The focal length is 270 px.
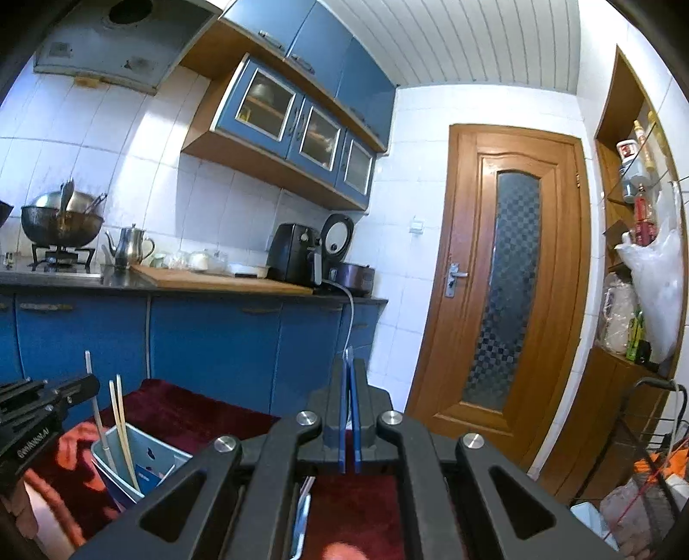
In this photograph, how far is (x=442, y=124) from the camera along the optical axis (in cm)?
133.6

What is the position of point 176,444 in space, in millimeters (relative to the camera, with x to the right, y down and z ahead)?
(-252, 217, 290)

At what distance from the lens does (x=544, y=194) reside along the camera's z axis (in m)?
1.03

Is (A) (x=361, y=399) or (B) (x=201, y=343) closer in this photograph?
(A) (x=361, y=399)

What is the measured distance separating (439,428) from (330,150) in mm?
1610

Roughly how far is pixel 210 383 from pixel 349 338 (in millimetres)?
758

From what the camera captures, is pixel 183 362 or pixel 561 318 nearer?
pixel 183 362

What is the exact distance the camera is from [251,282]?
0.85 m

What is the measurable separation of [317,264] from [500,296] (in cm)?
92.9

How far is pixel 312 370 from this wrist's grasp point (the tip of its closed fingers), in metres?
1.03

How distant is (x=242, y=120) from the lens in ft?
2.52

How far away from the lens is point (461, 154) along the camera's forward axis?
1271 mm

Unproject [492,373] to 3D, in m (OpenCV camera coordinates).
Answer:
(0.772, 0.389, 1.191)

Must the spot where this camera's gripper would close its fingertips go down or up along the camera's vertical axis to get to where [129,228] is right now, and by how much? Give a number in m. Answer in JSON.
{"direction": "up", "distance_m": 0.297}

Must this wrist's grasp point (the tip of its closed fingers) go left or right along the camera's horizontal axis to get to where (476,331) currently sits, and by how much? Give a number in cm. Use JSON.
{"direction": "right", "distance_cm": 67.8}

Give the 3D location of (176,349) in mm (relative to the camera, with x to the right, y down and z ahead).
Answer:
(-445, 134, 587)

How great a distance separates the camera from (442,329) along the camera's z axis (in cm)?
133.5

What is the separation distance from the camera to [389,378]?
1516 millimetres

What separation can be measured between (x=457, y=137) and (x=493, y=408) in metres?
1.57

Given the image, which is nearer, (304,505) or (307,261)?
(304,505)

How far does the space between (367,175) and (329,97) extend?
605 millimetres

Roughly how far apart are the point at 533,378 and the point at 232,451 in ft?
4.80

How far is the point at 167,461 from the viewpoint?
0.557 ft

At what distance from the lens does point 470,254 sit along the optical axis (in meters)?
1.26

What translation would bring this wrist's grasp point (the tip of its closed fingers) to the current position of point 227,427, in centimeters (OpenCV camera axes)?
(-20.3, 18.3, 25.1)

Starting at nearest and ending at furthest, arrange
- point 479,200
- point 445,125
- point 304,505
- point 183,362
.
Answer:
point 304,505
point 183,362
point 479,200
point 445,125

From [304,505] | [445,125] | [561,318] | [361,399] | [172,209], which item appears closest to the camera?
[361,399]
